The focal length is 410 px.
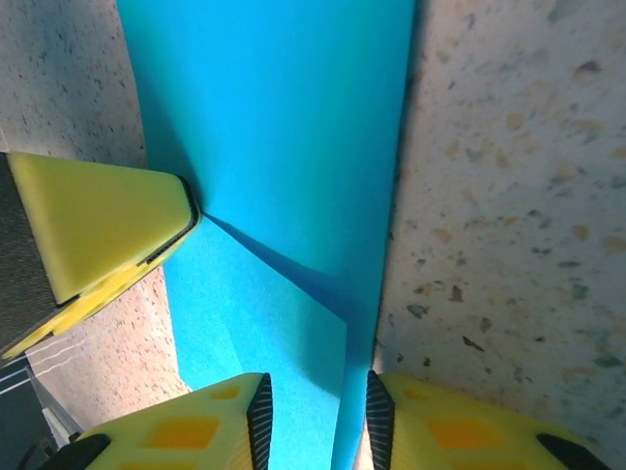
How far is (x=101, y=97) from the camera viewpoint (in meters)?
0.146

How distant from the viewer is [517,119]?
5.9 centimetres

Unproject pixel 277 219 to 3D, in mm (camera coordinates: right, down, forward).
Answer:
(-9, -4, 100)

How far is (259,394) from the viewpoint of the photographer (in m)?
0.078

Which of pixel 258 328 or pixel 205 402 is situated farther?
pixel 258 328

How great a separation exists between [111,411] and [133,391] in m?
0.087

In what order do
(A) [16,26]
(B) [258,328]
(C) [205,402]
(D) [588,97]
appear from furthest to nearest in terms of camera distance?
(A) [16,26] > (B) [258,328] > (C) [205,402] > (D) [588,97]

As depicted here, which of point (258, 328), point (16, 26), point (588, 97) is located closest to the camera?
point (588, 97)

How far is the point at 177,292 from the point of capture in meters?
0.153

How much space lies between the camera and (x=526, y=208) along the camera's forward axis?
0.062 meters

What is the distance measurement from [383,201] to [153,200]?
0.205ft

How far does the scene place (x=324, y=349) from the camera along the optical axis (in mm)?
104

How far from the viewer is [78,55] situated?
0.485 ft

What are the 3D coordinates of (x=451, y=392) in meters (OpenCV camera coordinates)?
(0.027, 0.030, 0.077)

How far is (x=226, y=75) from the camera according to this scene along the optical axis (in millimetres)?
96

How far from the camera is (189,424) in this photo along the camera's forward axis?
6.8cm

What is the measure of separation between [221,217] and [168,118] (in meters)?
0.034

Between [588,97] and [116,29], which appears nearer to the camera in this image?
[588,97]

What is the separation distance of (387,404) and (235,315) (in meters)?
0.069

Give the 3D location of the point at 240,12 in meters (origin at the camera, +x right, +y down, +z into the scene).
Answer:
(-0.015, -0.047, 0.087)

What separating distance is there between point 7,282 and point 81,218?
20mm
